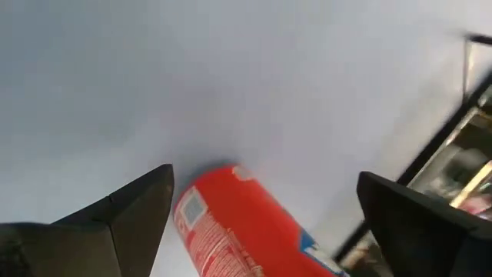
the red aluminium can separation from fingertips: 3cm
